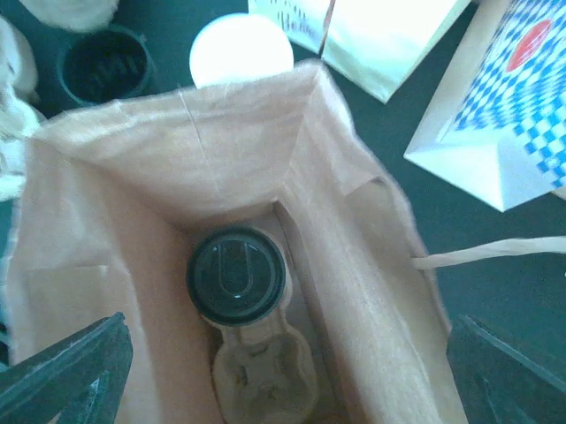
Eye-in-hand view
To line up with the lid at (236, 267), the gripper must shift left.
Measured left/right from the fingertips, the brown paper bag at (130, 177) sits 0.092 meters to the left.
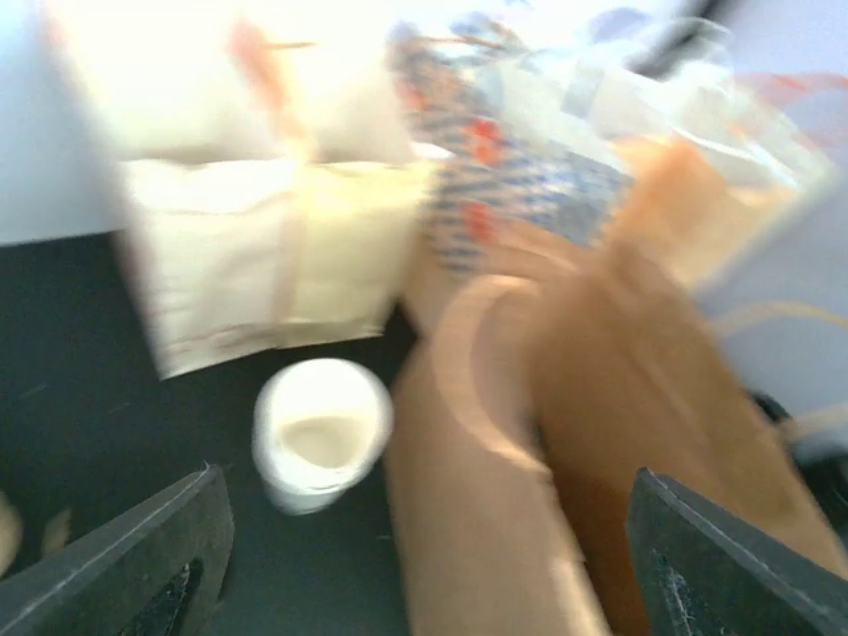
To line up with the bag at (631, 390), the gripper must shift right.
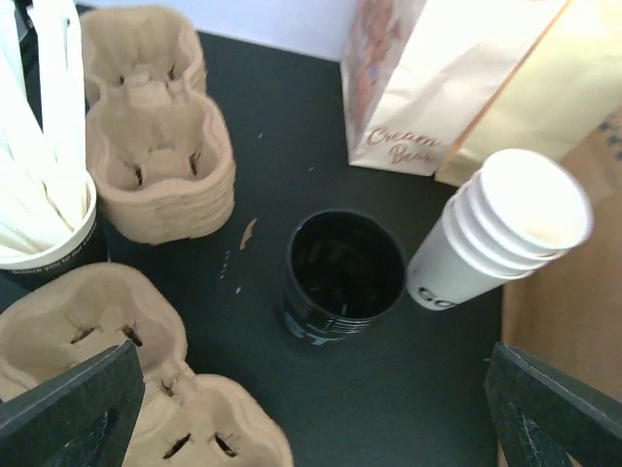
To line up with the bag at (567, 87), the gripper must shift right.
